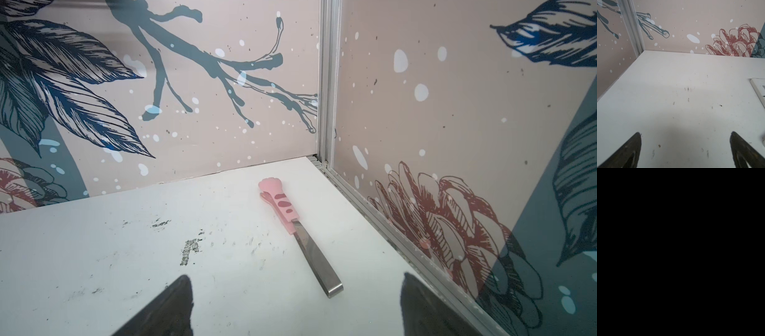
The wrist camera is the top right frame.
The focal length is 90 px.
[request] Tell me the distance between the camera and the spot at pixel <759, 55>. In inches, please. Return JSON.
[reply] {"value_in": 16.9}
[request] At what distance from the camera does the bare table at <667, 87> appear in inches? Return JSON.
[reply] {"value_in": 11.4}
[request] farther from camera: the spot at pixel <753, 13> or the spot at pixel <736, 139>? Return JSON.
[reply] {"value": "spot at pixel <753, 13>"}
[request] How far into the scene is the spot at pixel <648, 11>, counting from the camera in inches? Return JSON.
[reply] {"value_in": 15.6}
[request] Give me the range from the camera to the spot at pixel <599, 51>. In inches, please. Return JSON.
[reply] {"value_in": 12.5}
